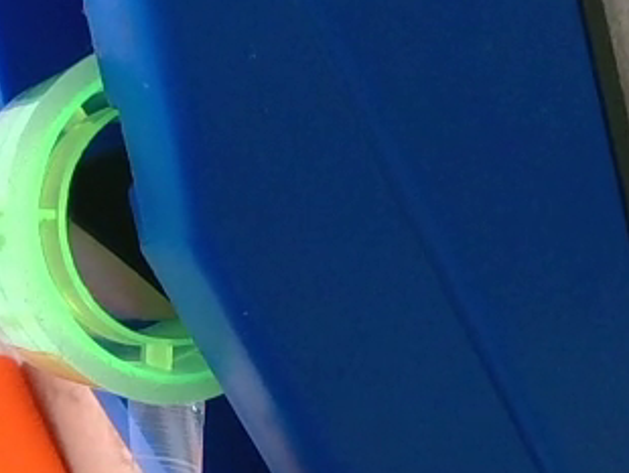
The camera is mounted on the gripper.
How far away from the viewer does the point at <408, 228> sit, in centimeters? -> About 8.6 cm
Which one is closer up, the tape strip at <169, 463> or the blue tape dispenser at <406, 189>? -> The blue tape dispenser
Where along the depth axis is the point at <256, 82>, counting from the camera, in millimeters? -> About 77 mm
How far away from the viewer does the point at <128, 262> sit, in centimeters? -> About 8.6 cm
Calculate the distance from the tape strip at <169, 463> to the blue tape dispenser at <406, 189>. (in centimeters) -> About 5.1 cm
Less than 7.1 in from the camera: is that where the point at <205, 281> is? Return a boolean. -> True
